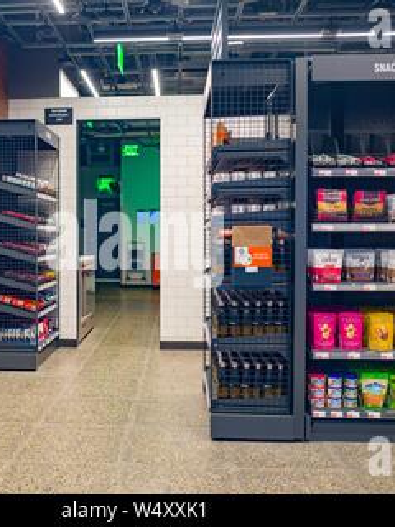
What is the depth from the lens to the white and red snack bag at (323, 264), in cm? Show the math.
Edge pixels: (307, 266), (343, 266)
Physical size parallel to the image plane ≈ 24.9 cm
Apparent size = 343 - 307 = 36 px
Focal length ≈ 580 px
Depth = focal length · physical size / apparent size = 580 · 24.9 / 36 = 401.2 cm
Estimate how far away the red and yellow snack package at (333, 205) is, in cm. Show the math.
Edge pixels: (331, 188), (332, 221)
Physical size parallel to the image plane ≈ 23.1 cm
Apparent size = √((332 - 331)² + (221 - 188)²) = 33 px
Depth = focal length · physical size / apparent size = 580 · 23.1 / 33 = 406.0 cm
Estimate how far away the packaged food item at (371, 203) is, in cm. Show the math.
Edge pixels: (352, 204), (386, 204)
Physical size parallel to the image plane ≈ 24.1 cm
Apparent size = 386 - 352 = 34 px
Depth = focal length · physical size / apparent size = 580 · 24.1 / 34 = 411.1 cm
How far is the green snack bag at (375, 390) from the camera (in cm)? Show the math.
Edge pixels: (374, 371), (374, 410)
Physical size parallel to the image plane ≈ 27.5 cm
Apparent size = 410 - 371 = 39 px
Depth = focal length · physical size / apparent size = 580 · 27.5 / 39 = 409.0 cm
